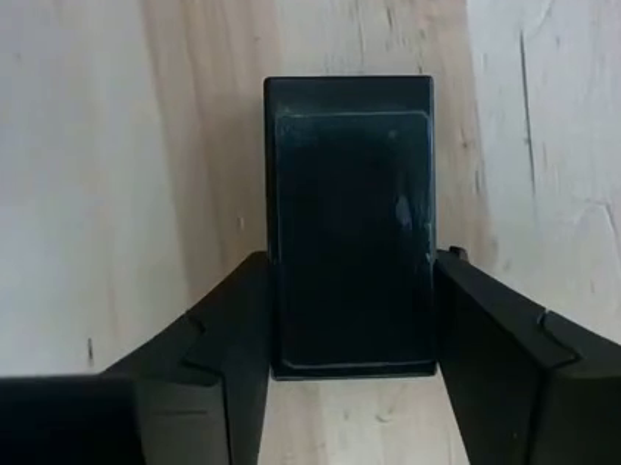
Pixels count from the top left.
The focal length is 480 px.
- Compute the depth of the black box in camera coordinates.
a: 59 mm
b: 239 mm
c: 150 mm
d: 94 mm
- d
- the black box, width
a: 11 mm
b: 55 mm
c: 19 mm
d: 33 mm
- d
- Longest visible extent of the black box?
a: 123 mm
b: 59 mm
c: 29 mm
- b
